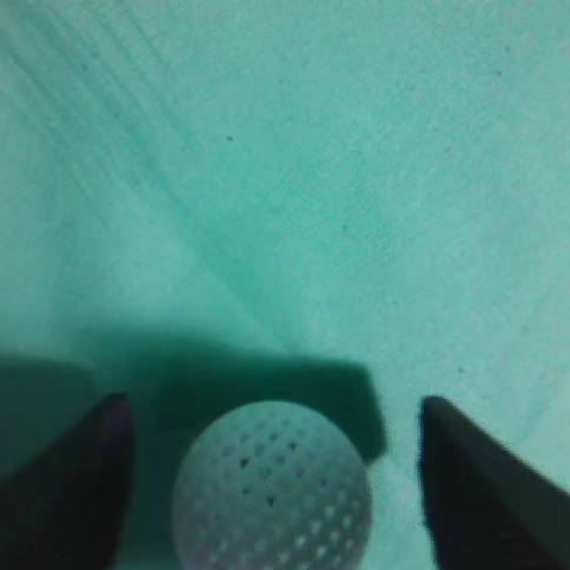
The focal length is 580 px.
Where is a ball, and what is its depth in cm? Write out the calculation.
Position in the image: (273, 489)
Edge pixels: (175, 485), (368, 485)
Apparent size = 368 - 175 = 193 px
Actual size ≈ 4.2 cm
Distance from the camera = focal length × actual size / apparent size = 580 × 4.2 / 193 = 12.6 cm
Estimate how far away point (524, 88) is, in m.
0.151
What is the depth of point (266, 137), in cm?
15.2
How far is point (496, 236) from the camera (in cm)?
15.1
